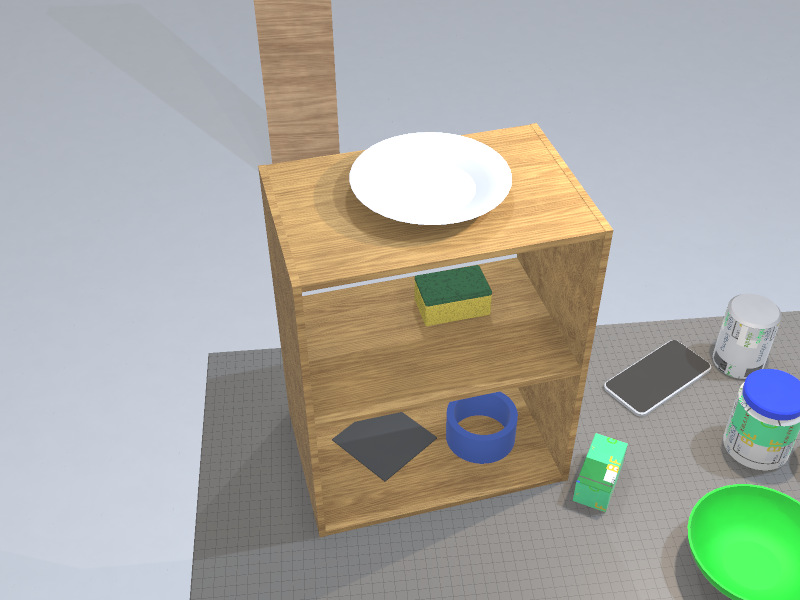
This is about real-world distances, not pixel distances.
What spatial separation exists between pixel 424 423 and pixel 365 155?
0.436m

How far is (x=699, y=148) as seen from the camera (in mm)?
3484

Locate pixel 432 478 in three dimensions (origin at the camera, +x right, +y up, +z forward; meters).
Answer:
(0.043, -0.236, 1.253)

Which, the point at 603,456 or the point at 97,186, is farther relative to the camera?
the point at 97,186

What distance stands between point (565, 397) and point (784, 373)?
0.305 m

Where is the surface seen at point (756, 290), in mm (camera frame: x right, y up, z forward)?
(1091, 29, 2895)

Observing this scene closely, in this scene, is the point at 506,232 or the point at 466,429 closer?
the point at 506,232

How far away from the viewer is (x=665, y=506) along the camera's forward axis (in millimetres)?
1228

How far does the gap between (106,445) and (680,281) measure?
1752 mm

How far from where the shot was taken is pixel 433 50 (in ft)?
13.339

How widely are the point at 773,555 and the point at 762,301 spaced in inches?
14.61

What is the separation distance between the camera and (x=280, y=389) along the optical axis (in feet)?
4.545

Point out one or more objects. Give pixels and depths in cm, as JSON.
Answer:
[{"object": "tile", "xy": [385, 442], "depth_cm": 129.6}, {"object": "sponge", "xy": [452, 295], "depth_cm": 115.6}]

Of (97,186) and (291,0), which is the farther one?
(97,186)

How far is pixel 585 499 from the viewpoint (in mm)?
1222

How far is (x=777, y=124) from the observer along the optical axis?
360.5 centimetres

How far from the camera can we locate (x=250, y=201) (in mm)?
3255

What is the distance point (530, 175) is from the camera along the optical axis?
1055 mm
